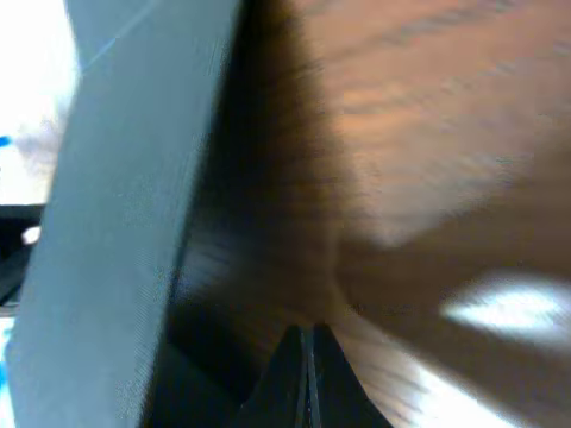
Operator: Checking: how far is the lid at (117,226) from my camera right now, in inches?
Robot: It's 4.4 inches away.
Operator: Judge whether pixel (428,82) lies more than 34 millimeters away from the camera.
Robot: Yes.
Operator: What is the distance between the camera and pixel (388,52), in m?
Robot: The camera is 0.072 meters from pixel (388,52).
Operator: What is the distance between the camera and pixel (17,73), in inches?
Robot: 18.5 inches, roughly.
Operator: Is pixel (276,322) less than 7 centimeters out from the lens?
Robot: No.
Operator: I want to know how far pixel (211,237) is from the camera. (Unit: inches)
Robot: 6.1 inches.
